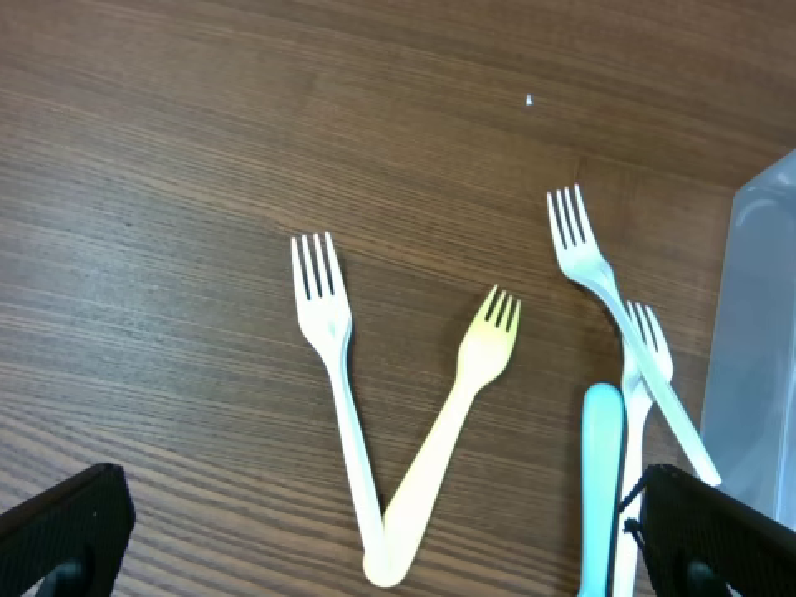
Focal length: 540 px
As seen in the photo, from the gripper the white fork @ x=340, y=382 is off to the left.
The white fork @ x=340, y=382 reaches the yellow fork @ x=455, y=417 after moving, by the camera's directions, 57 millimetres to the right, 19 millimetres down and 7 millimetres forward.
